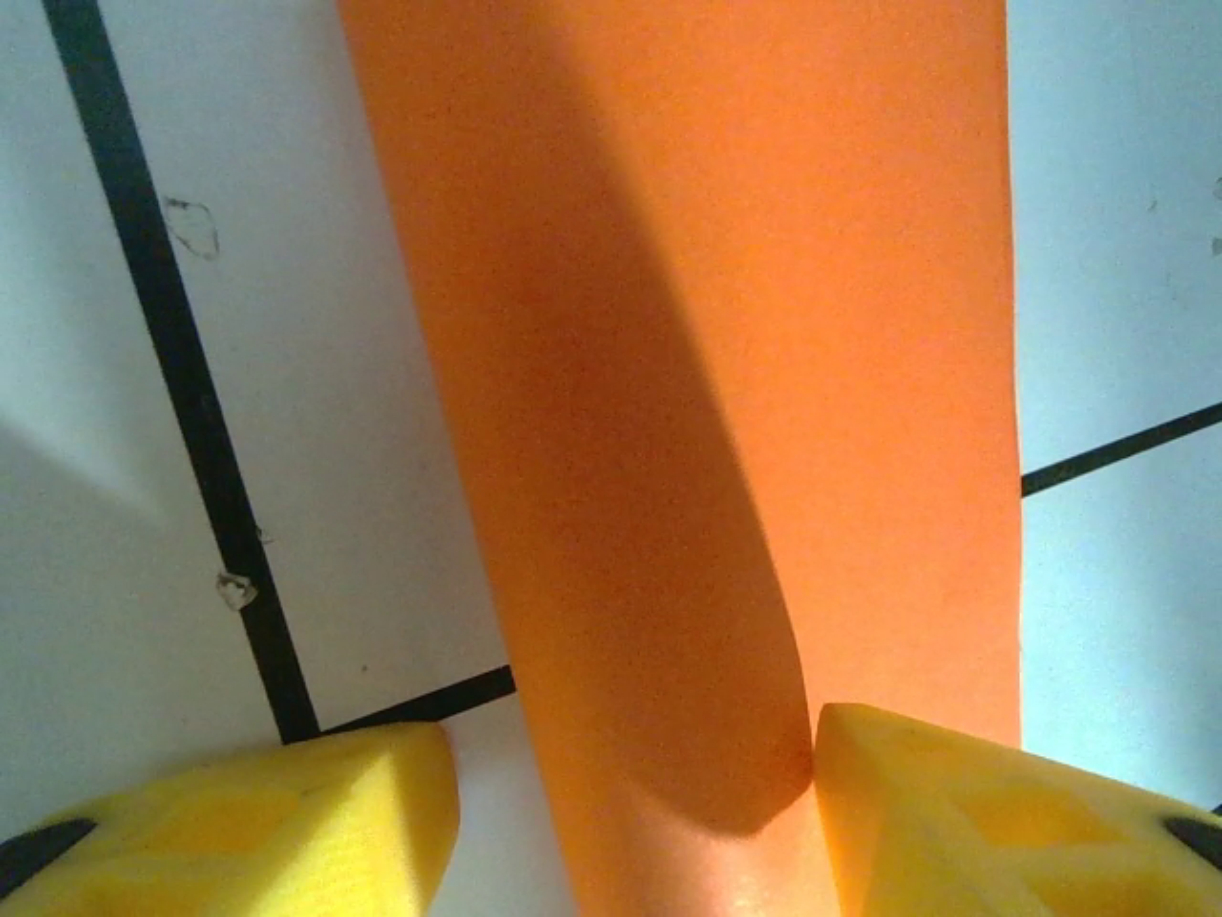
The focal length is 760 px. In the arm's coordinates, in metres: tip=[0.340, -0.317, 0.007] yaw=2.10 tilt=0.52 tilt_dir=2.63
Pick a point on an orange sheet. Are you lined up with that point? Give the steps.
Orange sheet: pixel (707, 230)
Spot straight below the gripper: (618, 738)
Gap right in the picture ≈ 0.013 m
Gap up in the picture ≈ 0.061 m
Picture right, in the arm's axes = (cos(yaw), sin(yaw)) = (cos(2.10), sin(2.10)) = (-0.505, 0.863)
Picture up, in the arm's axes = (-sin(yaw), cos(yaw)) = (-0.863, -0.505)
Move = gap right × picture right + gap up × picture up = 0.013 × (-0.505, 0.863) + 0.061 × (-0.863, -0.505) = (-0.059, -0.020) m
Target = tip + move = (0.340, -0.317) + (-0.059, -0.020) = (0.281, -0.337) m
Length of the move = √((-0.059)² + (-0.020)²) = 0.062 m
Lined up (within 0.02 m)? 0.062 ≥ 0.02, so no
